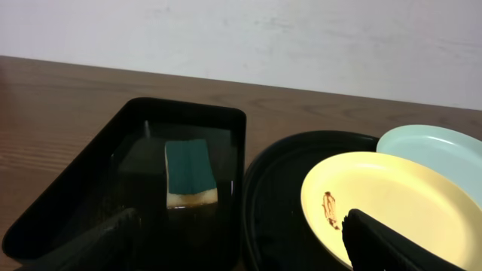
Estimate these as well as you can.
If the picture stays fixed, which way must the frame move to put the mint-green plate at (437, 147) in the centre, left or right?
right

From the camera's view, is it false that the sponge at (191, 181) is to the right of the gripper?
yes

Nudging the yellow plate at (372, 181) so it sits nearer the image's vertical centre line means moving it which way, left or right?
left

